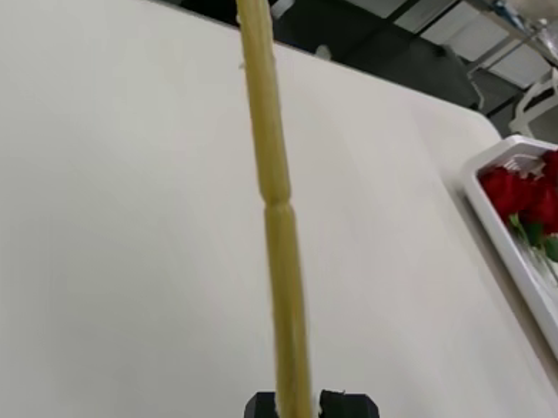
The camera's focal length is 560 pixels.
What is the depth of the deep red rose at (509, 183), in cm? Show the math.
Actual span ≈ 7.1 cm
Edges: (499, 167), (524, 209)
Span in pixels = √((524 - 499)² + (209 - 167)²) = 49 px
Depth = focal length × actual span / span in pixels = 560 × 7.1 / 49 = 81.1 cm
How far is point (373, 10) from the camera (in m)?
3.319
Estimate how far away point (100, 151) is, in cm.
41.1
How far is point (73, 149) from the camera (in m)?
0.396
